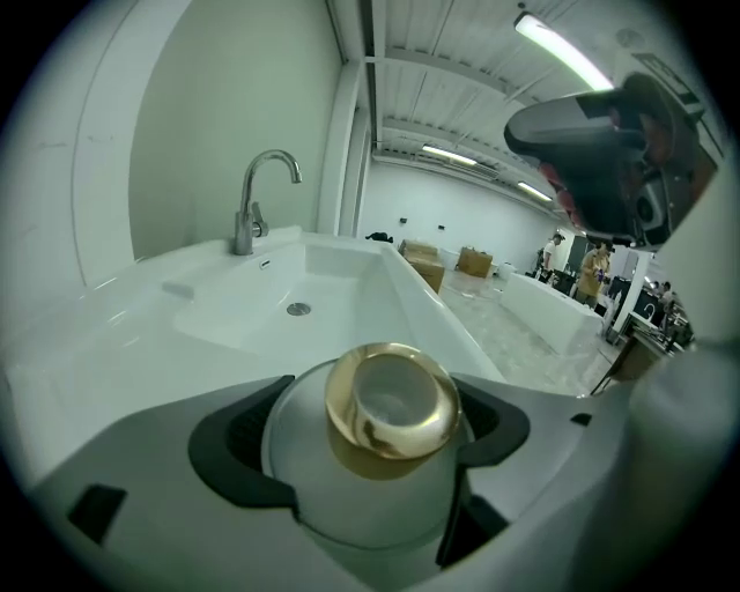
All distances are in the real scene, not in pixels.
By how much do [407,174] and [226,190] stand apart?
519.8 cm

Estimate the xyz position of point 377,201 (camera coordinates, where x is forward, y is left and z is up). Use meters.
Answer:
(4.704, -0.186, 2.720)

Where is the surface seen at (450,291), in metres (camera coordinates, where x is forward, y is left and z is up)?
(2.993, -1.434, 0.059)

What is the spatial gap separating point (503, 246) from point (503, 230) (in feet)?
1.845

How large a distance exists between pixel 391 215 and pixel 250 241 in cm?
507.0

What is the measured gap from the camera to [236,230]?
1.207ft

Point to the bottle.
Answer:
[385, 457]

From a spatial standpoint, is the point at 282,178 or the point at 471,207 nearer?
the point at 282,178

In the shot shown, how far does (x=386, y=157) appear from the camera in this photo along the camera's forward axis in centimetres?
383.8

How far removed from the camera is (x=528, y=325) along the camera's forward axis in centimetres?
213.1

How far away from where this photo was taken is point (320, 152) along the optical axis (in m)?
1.254

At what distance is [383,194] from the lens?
4615 millimetres

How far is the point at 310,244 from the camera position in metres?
0.707

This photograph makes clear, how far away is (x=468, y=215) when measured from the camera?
472.5cm

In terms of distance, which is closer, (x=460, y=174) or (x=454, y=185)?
(x=460, y=174)

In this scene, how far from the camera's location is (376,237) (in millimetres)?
2991

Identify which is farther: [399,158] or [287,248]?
[399,158]

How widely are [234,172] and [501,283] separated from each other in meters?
5.857
